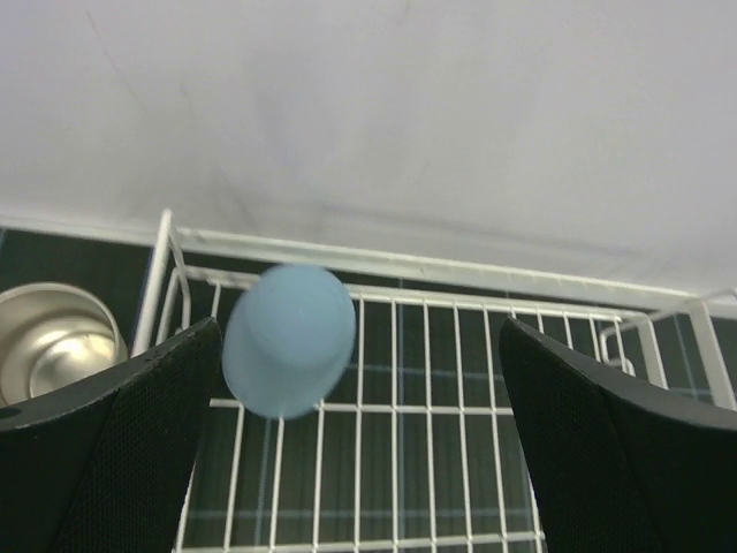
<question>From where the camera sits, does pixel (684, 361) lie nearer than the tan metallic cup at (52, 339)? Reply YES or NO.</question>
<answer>NO.</answer>
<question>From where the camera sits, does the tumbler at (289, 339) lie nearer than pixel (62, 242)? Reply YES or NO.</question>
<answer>YES.</answer>
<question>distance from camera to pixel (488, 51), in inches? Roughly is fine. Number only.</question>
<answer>9</answer>
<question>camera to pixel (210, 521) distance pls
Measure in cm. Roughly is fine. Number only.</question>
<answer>30</answer>
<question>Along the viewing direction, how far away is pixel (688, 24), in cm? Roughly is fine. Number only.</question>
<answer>21</answer>
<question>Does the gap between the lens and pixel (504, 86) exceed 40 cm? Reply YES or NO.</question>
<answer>NO.</answer>
